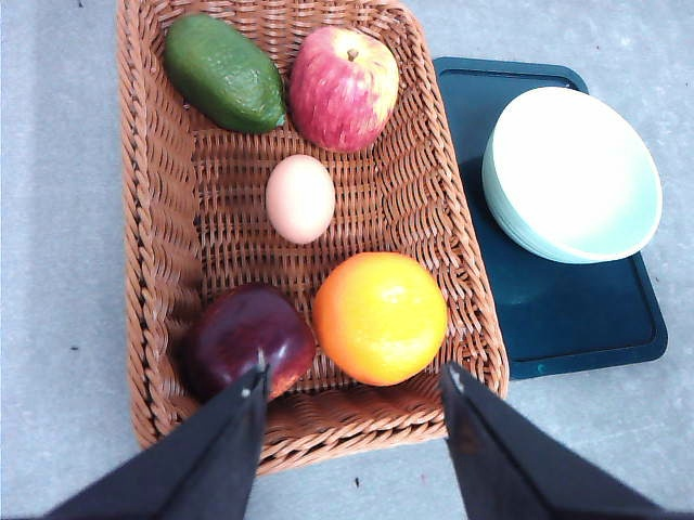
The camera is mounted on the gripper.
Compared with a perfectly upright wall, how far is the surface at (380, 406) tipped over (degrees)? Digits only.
20
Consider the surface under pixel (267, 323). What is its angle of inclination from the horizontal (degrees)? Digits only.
8
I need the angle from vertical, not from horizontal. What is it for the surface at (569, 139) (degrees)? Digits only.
28
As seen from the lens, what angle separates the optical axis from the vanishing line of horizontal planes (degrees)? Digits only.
66
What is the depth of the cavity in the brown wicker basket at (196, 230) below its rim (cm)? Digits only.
6
